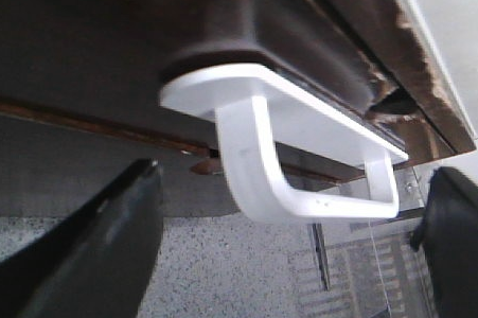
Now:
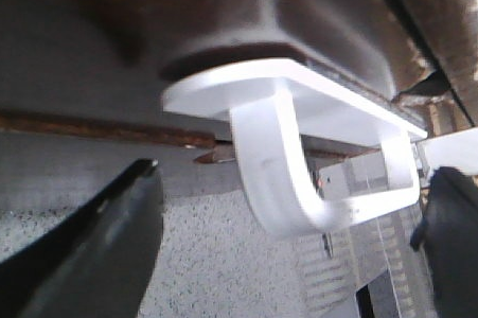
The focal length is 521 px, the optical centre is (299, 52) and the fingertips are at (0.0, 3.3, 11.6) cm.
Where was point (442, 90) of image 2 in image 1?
[412, 109]
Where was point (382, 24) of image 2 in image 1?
[334, 38]
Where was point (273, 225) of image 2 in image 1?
[251, 208]
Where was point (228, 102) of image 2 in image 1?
[213, 102]
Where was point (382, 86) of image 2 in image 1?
[351, 100]
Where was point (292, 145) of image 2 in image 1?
[265, 139]
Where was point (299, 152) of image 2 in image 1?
[271, 146]
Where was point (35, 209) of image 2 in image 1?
[46, 216]
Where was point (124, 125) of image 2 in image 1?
[129, 127]
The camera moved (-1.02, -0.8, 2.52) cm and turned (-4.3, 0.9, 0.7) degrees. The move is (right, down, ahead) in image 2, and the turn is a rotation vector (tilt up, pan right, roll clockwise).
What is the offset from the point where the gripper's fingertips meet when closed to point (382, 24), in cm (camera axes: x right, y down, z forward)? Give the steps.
Match in image 1: (334, 38)
Lens distortion: small
Corrected for the turn = (334, 38) rotated by (4.3, -0.9, -0.7) degrees = (326, -2)
Shift in x = 326 - 382 = -56 px
Pixels from centre = 326 - 299 = 27 px
Depth = (focal length * move right - pixels from centre * move ahead) / shift = (521 * (-1.02) - 27 * 2.52) / (-56) = (-531.42 - 68.04) / (-56) = -599.46 / (-56) = 10.7 cm
Right of the camera = (x - centre x) * depth / focal length = (382 - 299) * 10.7 / 521 = 1.7 cm
Down from the camera = (y - centre y) * depth / focal length = (24 - 52) * 10.7 / 521 = -0.6 cm
Offset = (right, down, depth) - fingertips = (1.7, -0.6, 10.7) - (0.0, 3.3, 11.6) = (1.7, -3.9, -0.9) cm
Between the fingers? no
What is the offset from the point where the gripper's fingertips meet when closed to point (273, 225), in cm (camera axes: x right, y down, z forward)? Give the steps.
Match in image 1: (251, 208)
Lens distortion: small
Corrected for the turn = (251, 208) rotated by (4.3, -0.9, -0.7) degrees = (245, 167)
Shift in y = 167 - 225 = -58 px
Pixels from centre = 167 - 52 = 115 px
Depth = (focal length * move down - pixels from centre * move ahead) / shift = (521 * (-0.8) - 115 * 2.52) / (-58) = (-416.8 - 289.8) / (-58) = -706.6 / (-58) = 12.2 cm
Right of the camera = (x - centre x) * depth / focal length = (273 - 299) * 12.2 / 521 = -0.6 cm
Down from the camera = (y - centre y) * depth / focal length = (225 - 52) * 12.2 / 521 = 4.1 cm
Offset = (right, down, depth) - fingertips = (-0.6, 4.1, 12.2) - (0.0, 3.3, 11.6) = (-0.6, 0.8, 0.6) cm
Between the fingers? yes
